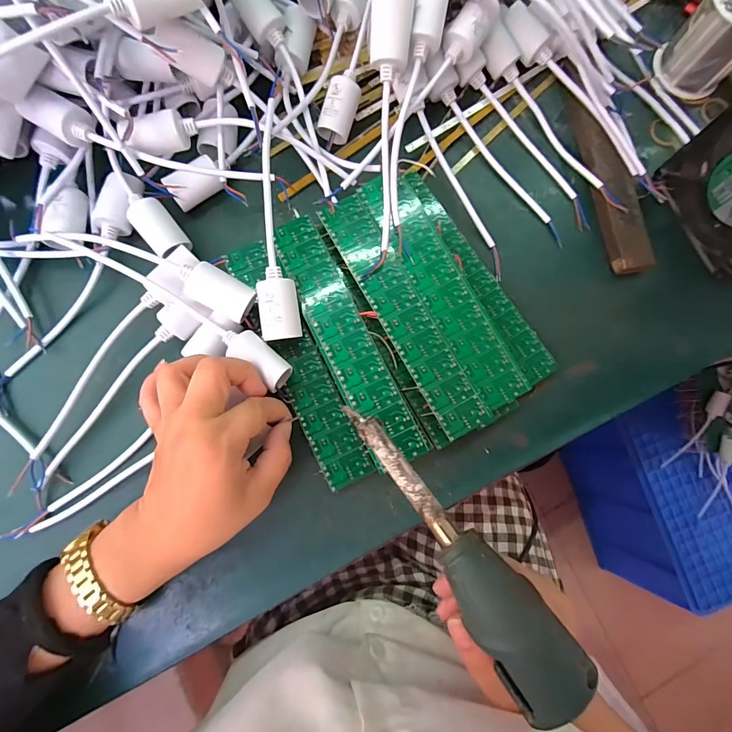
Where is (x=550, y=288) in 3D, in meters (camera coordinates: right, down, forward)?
(0.166, -0.070, 0.350)

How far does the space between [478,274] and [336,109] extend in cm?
18.2

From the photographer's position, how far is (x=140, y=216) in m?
0.30

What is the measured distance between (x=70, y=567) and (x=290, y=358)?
185 millimetres

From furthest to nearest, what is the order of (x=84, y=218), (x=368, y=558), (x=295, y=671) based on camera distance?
(x=368, y=558)
(x=84, y=218)
(x=295, y=671)

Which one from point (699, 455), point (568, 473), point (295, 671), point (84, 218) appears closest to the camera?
point (295, 671)

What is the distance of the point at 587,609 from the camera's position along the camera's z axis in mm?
1044

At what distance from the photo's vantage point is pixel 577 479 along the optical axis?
3.368 ft

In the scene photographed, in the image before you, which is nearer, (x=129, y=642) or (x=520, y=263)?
(x=129, y=642)

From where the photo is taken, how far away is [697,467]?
80.7 cm

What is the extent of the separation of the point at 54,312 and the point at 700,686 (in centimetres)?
159.8

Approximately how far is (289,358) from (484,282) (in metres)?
0.17

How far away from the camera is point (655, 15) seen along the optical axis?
0.40 meters

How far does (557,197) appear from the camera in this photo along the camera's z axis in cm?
35.4

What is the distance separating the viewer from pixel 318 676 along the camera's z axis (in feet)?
0.79

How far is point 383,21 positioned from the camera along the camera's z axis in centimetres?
28.4

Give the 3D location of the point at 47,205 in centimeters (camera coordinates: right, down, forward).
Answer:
(-24.4, -12.2, 29.7)

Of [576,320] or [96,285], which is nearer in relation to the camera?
[96,285]

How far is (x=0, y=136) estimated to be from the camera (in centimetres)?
28.8

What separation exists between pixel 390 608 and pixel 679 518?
2.551 ft

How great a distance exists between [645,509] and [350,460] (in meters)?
0.81

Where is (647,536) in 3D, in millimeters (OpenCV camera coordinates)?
(591, 358, 817)

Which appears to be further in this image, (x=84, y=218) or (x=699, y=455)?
(x=699, y=455)
